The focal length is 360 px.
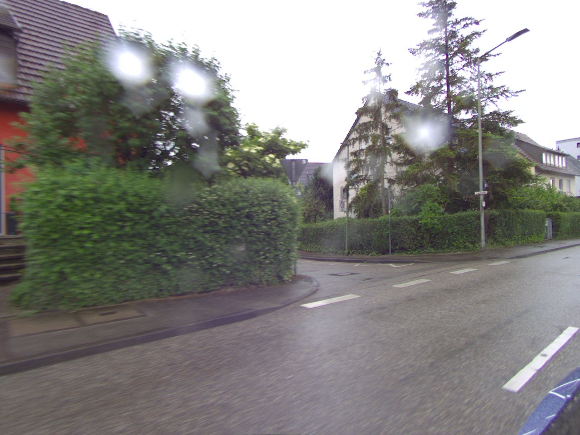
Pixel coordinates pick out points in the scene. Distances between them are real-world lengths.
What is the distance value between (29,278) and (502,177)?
18794mm

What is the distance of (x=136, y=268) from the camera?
19.1 ft

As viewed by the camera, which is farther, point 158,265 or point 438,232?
point 438,232

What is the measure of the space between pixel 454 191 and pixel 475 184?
103 centimetres

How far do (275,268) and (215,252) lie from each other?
1.86 metres

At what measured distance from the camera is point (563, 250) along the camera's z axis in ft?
54.8

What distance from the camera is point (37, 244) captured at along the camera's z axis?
4.96 meters

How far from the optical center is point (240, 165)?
9706mm

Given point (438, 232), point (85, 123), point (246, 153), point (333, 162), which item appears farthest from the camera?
point (333, 162)

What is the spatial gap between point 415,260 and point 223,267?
32.2 feet

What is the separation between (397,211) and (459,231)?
3047 mm

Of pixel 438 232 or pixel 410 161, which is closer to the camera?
pixel 438 232

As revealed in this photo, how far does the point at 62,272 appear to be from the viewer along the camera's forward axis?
513 cm

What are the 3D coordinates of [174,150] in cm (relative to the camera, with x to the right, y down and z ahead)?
(-248, -138, 758)

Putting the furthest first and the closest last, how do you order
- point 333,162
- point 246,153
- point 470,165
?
point 333,162
point 470,165
point 246,153

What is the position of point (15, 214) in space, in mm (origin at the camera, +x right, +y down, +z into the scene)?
(-4206, -43, 5302)

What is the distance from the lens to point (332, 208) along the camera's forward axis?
3330 cm

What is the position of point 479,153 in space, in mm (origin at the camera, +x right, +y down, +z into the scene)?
(9558, -3121, 18689)

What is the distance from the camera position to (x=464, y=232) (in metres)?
16.1

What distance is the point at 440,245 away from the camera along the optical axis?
1703 cm

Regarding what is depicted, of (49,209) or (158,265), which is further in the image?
(158,265)

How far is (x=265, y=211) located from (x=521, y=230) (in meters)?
17.6

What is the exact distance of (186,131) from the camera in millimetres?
6717
